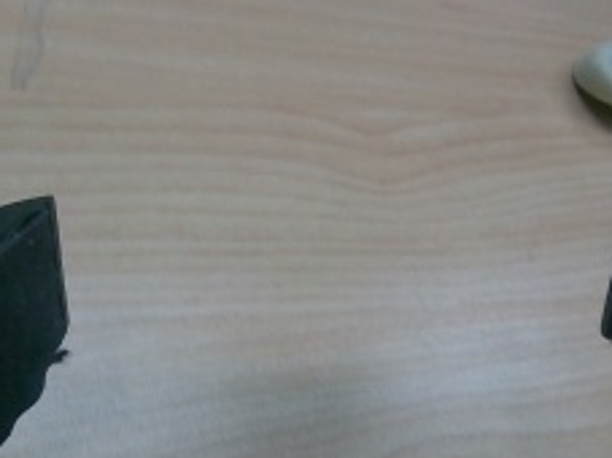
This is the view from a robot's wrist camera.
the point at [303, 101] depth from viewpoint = 216 mm.
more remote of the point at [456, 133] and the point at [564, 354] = The point at [456, 133].
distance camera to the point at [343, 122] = 213 mm.
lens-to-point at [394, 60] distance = 251 mm.
